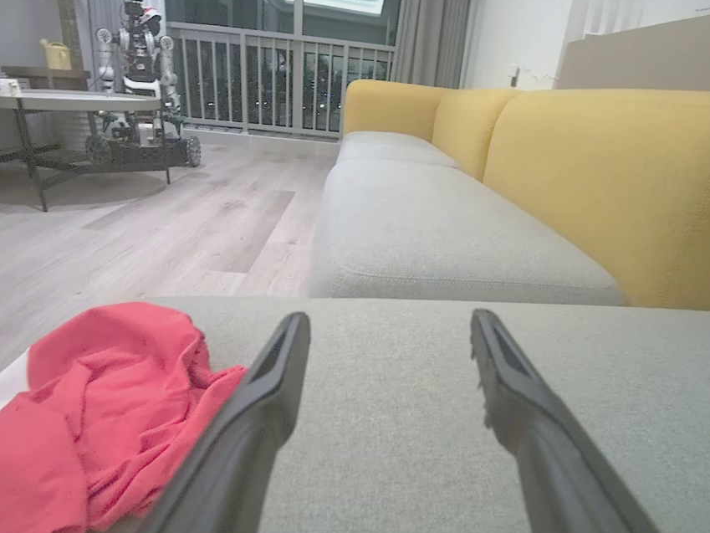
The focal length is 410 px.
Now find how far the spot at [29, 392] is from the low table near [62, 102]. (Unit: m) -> 1.97 metres
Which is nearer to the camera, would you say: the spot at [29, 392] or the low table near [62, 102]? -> the spot at [29, 392]
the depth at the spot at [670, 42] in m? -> 1.08 metres
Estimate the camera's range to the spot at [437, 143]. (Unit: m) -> 2.63 metres
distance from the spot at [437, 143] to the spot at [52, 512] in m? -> 2.69 metres
